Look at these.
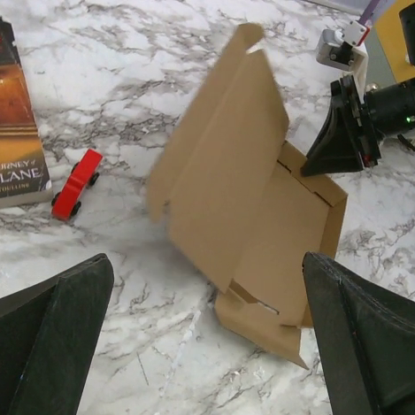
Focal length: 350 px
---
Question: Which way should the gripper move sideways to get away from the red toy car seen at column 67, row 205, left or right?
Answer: right

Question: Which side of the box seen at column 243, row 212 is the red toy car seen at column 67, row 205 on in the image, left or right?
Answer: left

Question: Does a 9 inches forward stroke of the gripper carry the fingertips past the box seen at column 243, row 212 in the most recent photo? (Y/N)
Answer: Y

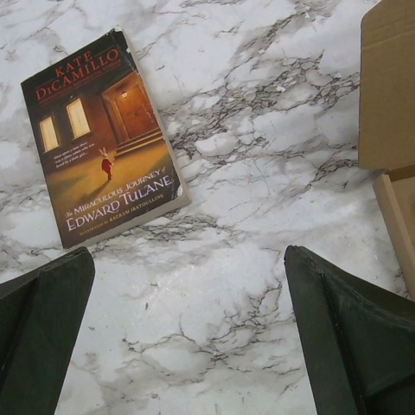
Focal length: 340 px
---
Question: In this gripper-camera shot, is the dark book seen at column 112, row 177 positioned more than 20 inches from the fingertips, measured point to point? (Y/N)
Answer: N

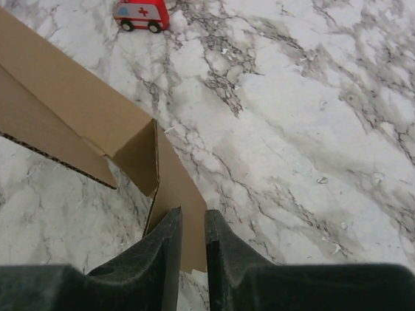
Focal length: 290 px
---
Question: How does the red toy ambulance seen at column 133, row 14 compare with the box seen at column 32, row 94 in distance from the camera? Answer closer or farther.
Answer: farther

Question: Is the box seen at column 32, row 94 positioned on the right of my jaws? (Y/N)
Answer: N

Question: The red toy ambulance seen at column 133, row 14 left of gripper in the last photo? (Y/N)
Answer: Y

